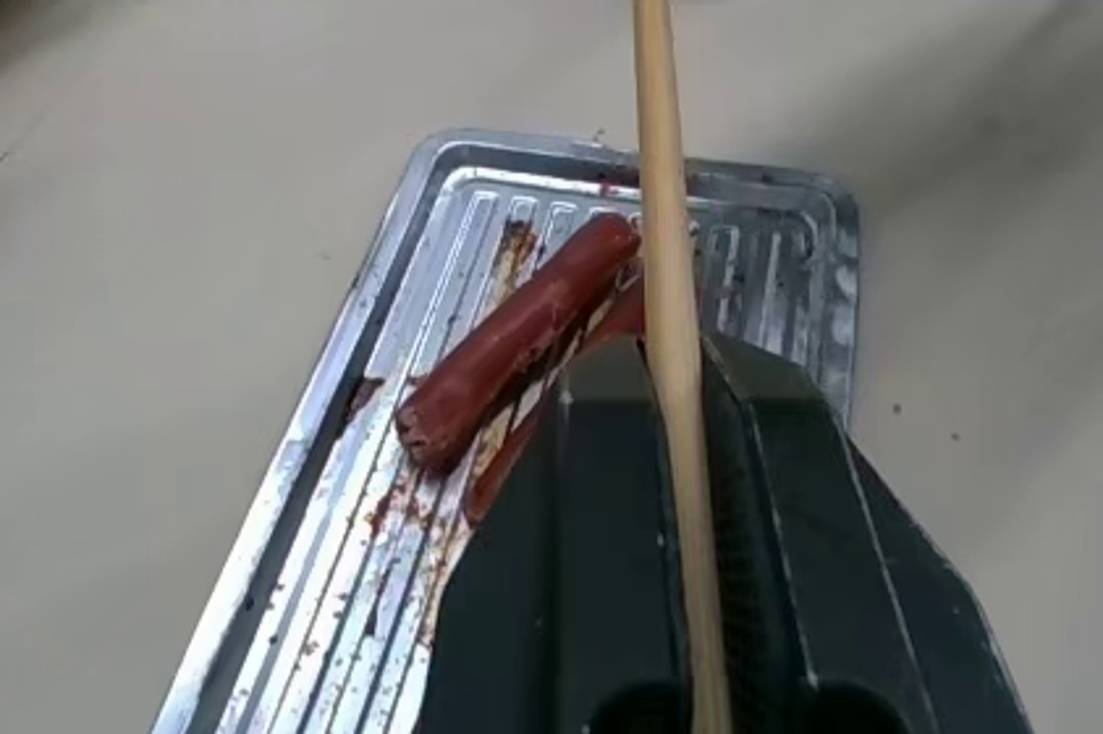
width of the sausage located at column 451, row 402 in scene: 0.7 inches.
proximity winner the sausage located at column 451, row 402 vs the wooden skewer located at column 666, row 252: The wooden skewer.
